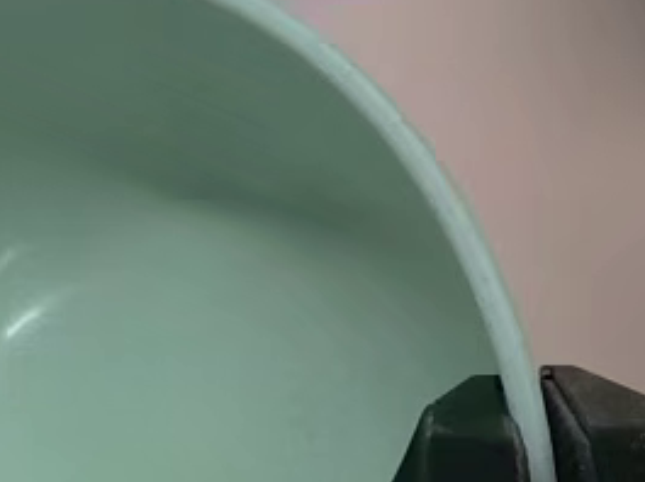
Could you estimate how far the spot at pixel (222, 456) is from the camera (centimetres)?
That's 12.7 cm.
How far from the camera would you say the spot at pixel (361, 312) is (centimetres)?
About 11.7 cm.
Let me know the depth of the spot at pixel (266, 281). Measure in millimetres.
125 mm from the camera.
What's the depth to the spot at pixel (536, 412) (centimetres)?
Somewhere near 7.8 cm.
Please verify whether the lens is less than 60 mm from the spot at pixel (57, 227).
No
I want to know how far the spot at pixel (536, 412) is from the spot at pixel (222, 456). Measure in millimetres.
Somewhere around 59 mm.
